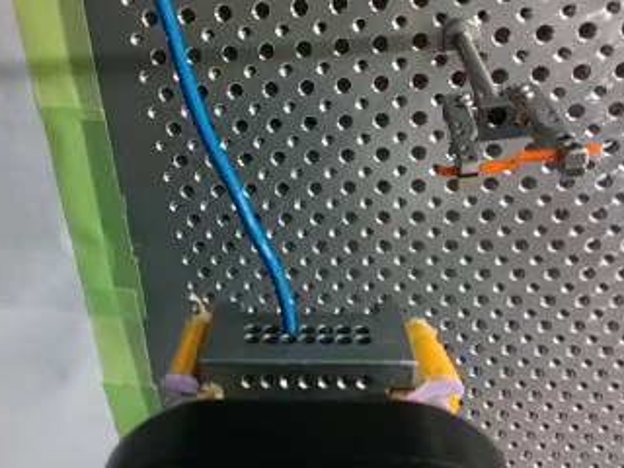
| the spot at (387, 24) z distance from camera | 30.2 centimeters |
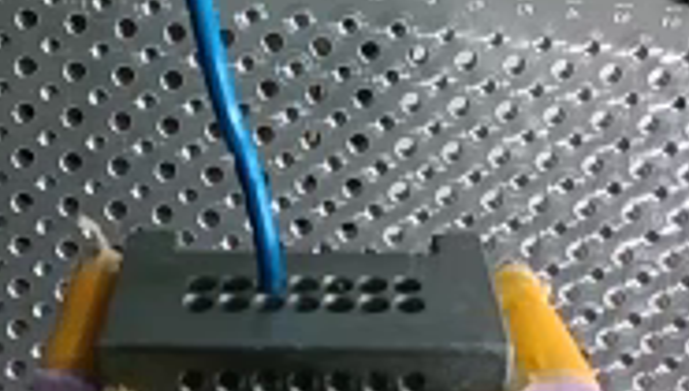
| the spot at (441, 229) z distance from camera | 48.7 centimeters |
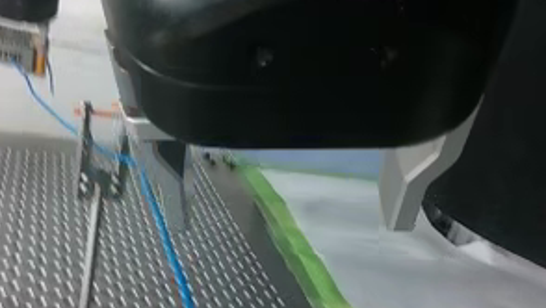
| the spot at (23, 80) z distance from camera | 112.0 centimeters |
